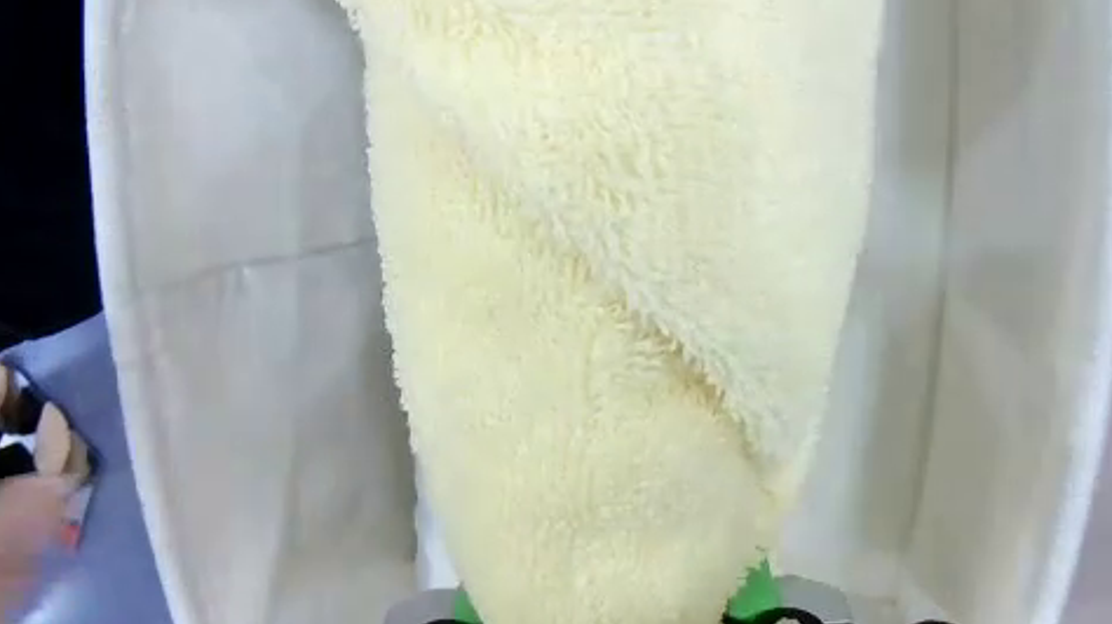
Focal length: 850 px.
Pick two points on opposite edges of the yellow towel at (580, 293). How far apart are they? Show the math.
Physical span: about 5.6 cm
Edges: (385, 275), (841, 317)
Span in the image = sqrt((841 - 385)^2 + (317 - 275)^2) = 458 px
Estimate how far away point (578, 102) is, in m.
0.085
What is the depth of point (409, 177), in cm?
9.3
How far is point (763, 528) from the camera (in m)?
0.110
